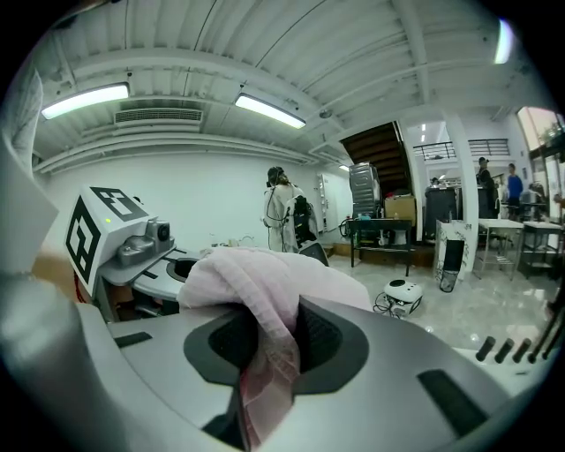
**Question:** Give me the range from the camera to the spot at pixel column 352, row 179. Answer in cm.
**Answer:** Approximately 266.0 centimetres.

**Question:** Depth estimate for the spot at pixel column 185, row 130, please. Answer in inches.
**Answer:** Roughly 60.9 inches from the viewpoint.

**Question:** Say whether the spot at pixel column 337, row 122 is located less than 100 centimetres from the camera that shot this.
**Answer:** No.

